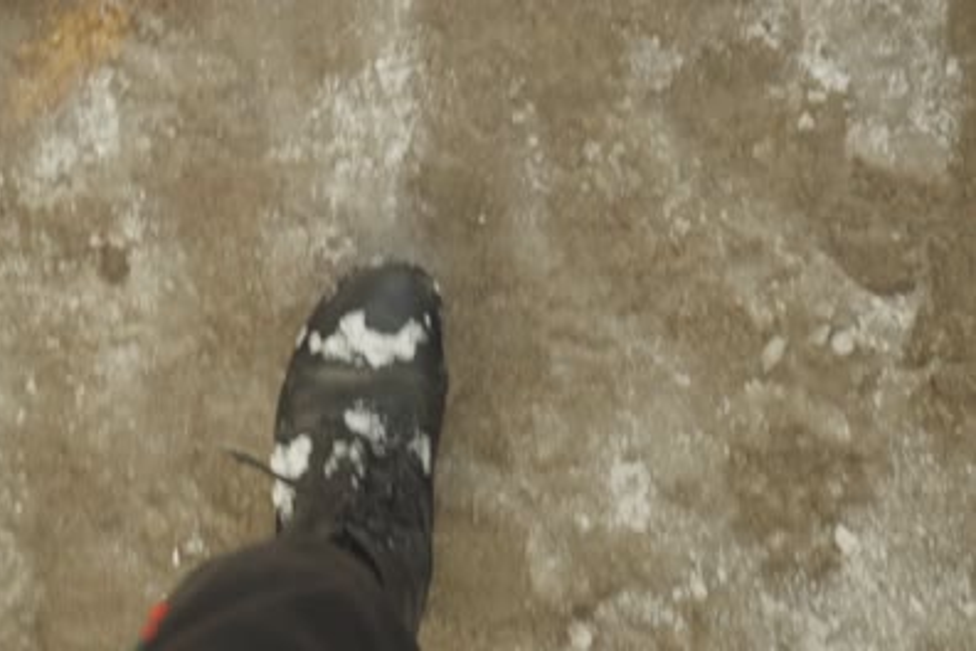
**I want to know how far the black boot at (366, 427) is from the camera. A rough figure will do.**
About 150 cm.

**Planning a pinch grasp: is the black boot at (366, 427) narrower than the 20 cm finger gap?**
Yes.

